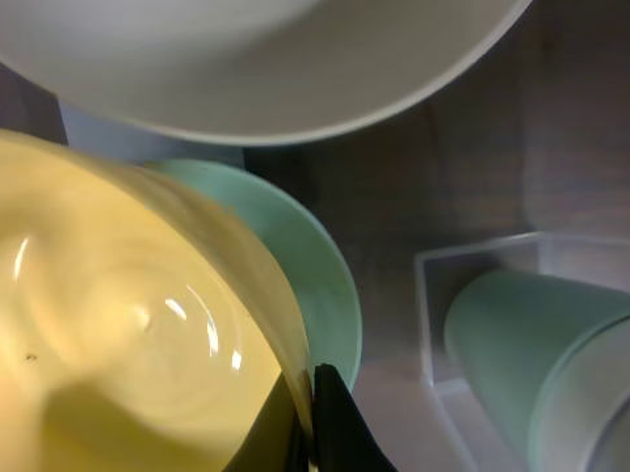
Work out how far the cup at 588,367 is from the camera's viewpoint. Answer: 5 in.
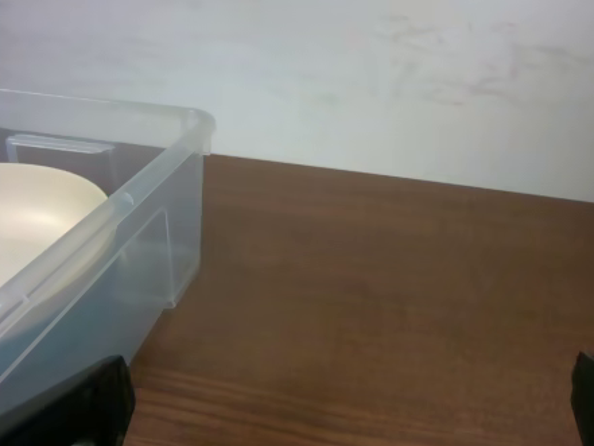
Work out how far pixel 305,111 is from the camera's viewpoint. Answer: 24 in.
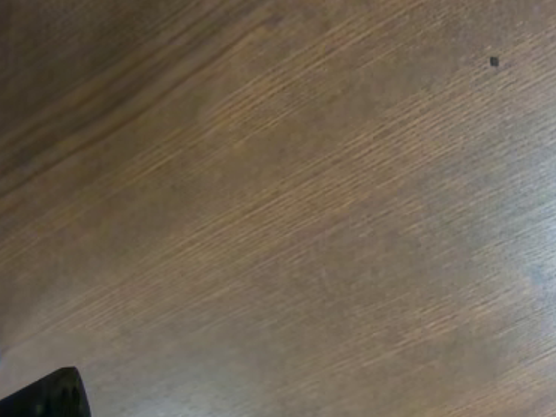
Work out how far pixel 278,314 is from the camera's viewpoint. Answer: 11 in.
